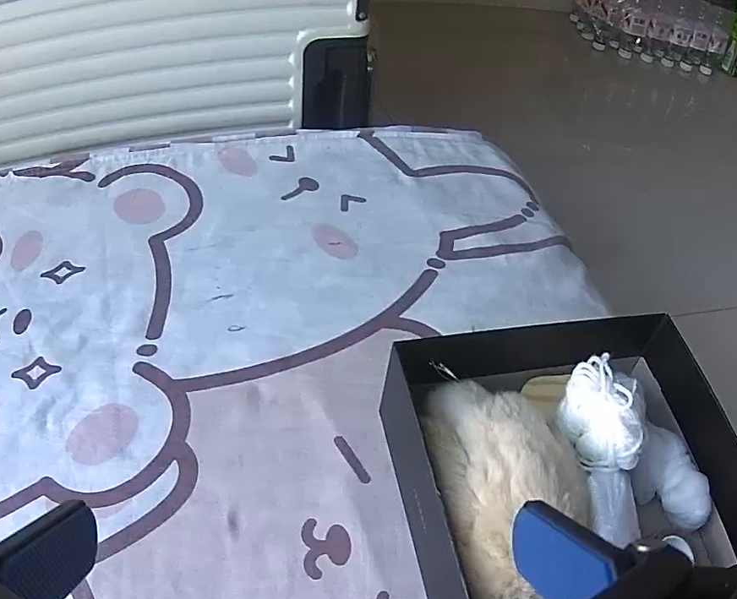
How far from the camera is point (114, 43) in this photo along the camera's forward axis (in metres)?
0.497

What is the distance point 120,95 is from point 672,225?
0.779 metres

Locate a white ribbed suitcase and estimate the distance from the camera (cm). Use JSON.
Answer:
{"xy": [104, 48], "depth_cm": 49.7}

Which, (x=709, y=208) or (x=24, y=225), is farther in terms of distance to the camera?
(x=709, y=208)

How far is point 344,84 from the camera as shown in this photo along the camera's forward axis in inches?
23.70

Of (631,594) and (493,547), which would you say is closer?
(631,594)

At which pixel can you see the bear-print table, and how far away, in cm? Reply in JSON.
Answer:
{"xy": [138, 268], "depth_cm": 47.2}

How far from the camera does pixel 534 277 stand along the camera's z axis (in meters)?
0.500

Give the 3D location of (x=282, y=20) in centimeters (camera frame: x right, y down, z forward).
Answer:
(-7.2, -25.5, 53.0)

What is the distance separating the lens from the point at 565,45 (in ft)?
4.354

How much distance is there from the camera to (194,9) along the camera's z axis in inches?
19.64

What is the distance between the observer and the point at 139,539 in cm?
32.3

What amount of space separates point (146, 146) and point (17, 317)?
0.718 ft

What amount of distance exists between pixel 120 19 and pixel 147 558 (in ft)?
1.433

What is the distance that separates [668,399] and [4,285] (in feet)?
1.671

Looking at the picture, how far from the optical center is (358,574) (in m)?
0.324

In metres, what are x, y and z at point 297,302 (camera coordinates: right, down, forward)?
(-0.052, 0.002, 0.459)

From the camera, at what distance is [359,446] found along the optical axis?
0.380 metres

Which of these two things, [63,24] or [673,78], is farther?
[673,78]

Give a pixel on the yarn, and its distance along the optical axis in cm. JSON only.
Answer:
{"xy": [603, 420], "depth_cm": 33.2}
